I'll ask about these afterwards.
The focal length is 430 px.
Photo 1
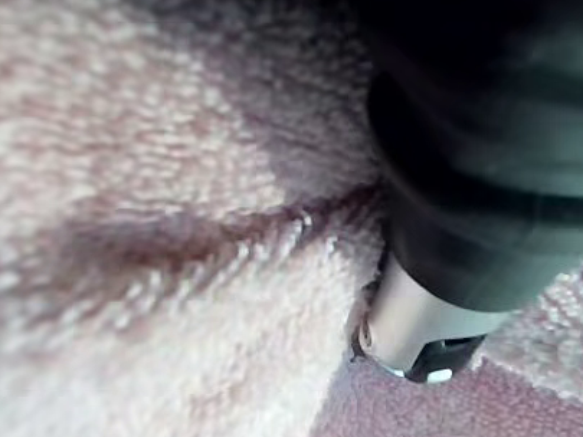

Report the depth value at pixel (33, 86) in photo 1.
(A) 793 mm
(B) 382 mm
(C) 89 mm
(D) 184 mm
C
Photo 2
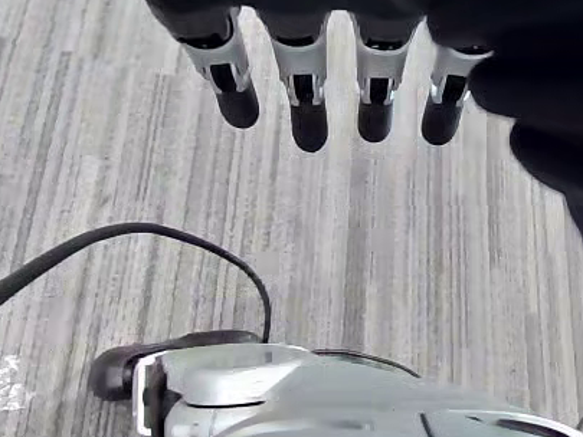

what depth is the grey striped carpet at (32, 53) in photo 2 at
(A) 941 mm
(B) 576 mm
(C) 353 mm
B
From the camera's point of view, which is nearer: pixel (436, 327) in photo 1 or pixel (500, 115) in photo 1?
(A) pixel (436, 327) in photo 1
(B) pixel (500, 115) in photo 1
B
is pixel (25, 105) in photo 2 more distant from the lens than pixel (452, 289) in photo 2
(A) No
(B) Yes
A
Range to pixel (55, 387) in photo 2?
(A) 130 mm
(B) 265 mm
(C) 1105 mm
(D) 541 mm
D
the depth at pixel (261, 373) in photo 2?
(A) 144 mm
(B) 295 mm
B
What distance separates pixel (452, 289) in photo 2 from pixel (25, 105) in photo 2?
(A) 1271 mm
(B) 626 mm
B
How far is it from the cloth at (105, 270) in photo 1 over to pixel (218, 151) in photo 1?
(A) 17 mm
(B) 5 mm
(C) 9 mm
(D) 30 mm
D
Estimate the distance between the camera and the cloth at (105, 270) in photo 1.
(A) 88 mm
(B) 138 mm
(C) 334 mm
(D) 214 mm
A
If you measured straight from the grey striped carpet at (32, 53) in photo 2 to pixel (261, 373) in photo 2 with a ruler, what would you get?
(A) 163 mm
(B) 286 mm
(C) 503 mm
C
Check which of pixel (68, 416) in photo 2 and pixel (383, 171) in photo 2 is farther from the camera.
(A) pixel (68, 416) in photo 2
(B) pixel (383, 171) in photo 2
B
